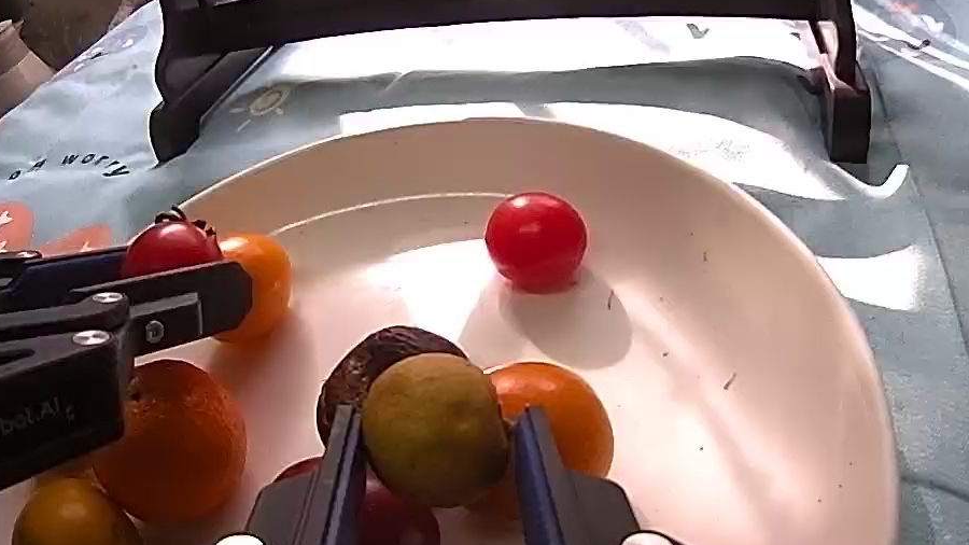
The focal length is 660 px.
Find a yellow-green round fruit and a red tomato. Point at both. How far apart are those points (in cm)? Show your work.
Yellow-green round fruit: pixel (432, 414), depth ≈ 11.5 cm
Red tomato: pixel (534, 234), depth ≈ 19.6 cm
Offset across the image ≈ 4.5 cm
Depth offset = 19.6 − 11.5 = 8.1 cm
Distance = √(offset across the image² + depth offset²) = √(4.5² + 8.1²) = 9.3 cm
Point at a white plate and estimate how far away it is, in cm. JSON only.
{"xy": [713, 336], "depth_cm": 17.5}
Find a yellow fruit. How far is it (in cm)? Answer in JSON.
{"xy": [73, 541], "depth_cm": 13.5}
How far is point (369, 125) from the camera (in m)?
0.30
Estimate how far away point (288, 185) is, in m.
0.25
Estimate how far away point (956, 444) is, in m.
0.13
